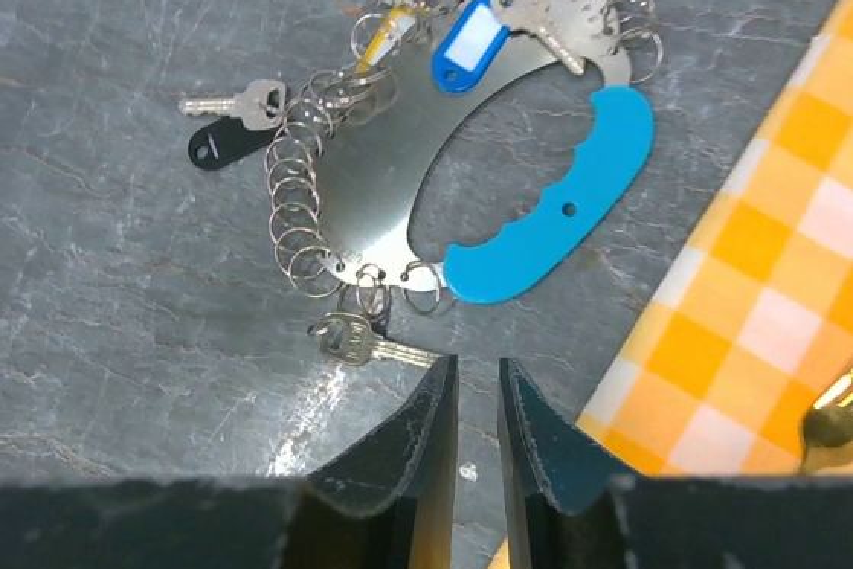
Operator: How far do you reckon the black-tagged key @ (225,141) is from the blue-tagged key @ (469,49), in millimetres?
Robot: That's roughly 119 millimetres.
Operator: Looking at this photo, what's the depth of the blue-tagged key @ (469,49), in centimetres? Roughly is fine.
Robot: Close to 26 centimetres.
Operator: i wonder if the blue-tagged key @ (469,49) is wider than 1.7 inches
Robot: no
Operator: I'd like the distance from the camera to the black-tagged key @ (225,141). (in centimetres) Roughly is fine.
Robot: Maybe 27 centimetres.
